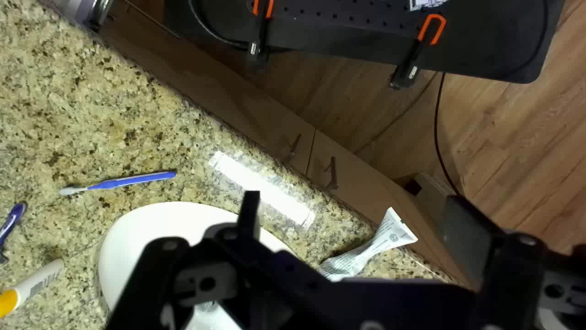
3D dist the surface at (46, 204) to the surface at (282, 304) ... 59.1 centimetres.
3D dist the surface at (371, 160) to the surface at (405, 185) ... 17.9 centimetres.
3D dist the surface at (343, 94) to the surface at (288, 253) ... 126.7 centimetres.
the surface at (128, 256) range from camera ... 54.8 centimetres.
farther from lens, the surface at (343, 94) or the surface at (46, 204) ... The surface at (343, 94).
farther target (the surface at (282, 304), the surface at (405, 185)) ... The surface at (405, 185).
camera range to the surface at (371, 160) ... 137.8 centimetres.
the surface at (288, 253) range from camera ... 9.8 centimetres.
